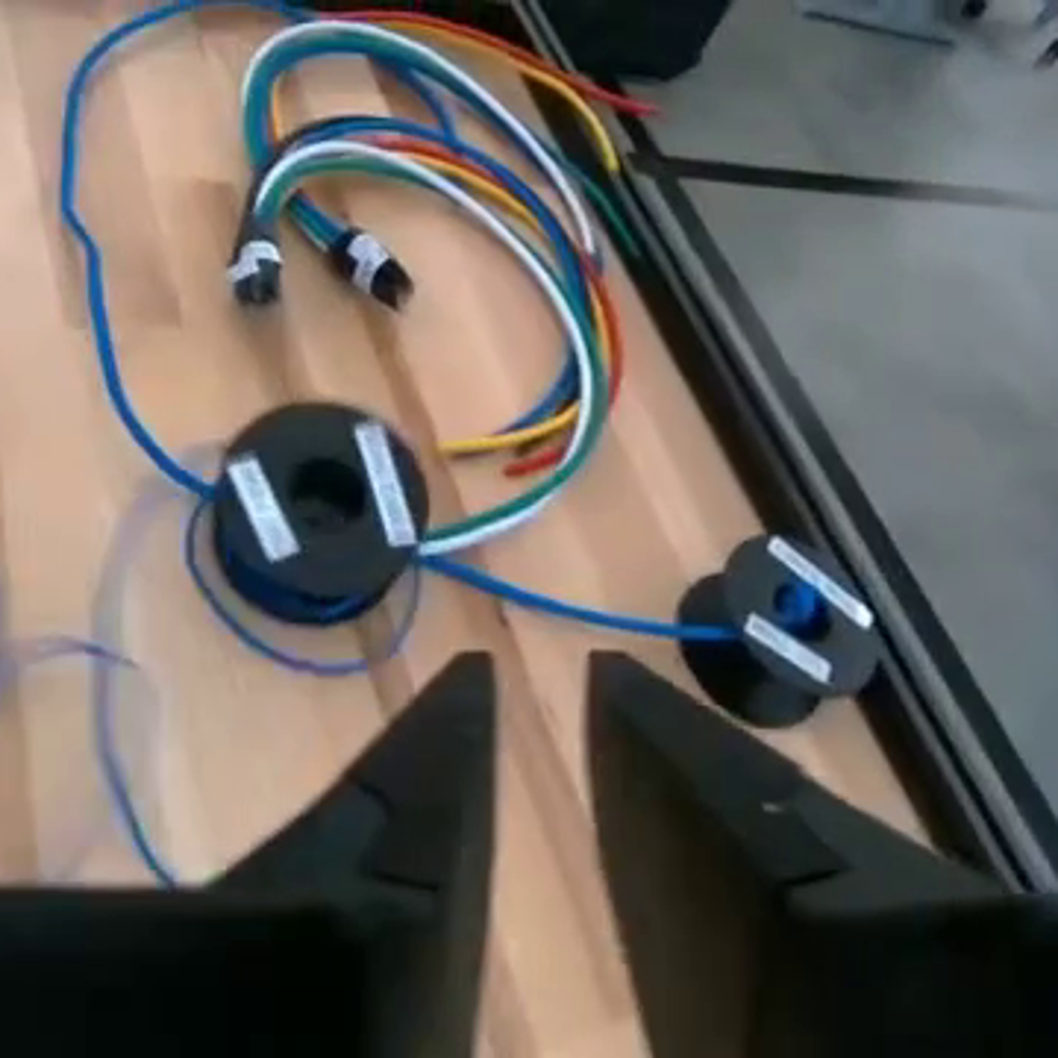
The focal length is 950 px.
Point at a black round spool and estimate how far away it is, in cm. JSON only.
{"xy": [315, 586], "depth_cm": 29.3}
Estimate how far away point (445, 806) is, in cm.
6.6
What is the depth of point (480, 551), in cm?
35.8
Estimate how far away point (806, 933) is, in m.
0.056
